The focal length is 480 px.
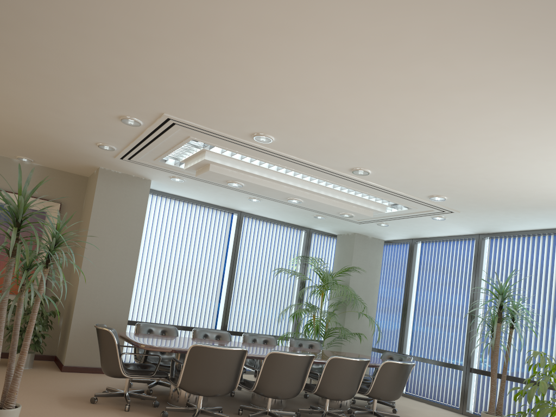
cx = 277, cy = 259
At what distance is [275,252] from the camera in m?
9.60

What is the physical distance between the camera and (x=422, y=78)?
3.36 m

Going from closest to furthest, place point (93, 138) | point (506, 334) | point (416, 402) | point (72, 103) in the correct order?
point (72, 103) → point (93, 138) → point (506, 334) → point (416, 402)

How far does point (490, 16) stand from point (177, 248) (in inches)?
265

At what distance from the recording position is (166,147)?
5.75 meters

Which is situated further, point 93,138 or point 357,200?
point 357,200

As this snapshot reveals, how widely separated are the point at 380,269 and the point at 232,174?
16.5 ft

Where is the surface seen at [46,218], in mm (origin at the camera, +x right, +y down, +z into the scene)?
(-3680, -650, 7609)

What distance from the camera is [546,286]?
23.7ft

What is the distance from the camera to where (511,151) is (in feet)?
14.6

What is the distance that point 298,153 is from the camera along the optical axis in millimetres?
5332

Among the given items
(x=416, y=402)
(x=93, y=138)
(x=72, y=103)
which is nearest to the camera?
(x=72, y=103)

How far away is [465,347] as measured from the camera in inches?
317

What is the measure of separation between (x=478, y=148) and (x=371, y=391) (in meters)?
3.31

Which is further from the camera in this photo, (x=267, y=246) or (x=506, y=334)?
(x=267, y=246)

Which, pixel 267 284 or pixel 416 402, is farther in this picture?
pixel 267 284

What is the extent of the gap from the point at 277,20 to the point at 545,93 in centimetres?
193

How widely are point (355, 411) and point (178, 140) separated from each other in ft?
13.4

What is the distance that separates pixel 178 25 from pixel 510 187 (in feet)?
13.5

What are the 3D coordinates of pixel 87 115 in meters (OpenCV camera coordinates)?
(-2.00, -1.51, 5.04)

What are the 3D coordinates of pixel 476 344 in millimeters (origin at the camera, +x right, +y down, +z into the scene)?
(3321, 1424, 8012)

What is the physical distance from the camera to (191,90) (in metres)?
4.07

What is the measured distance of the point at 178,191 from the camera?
8.15 metres
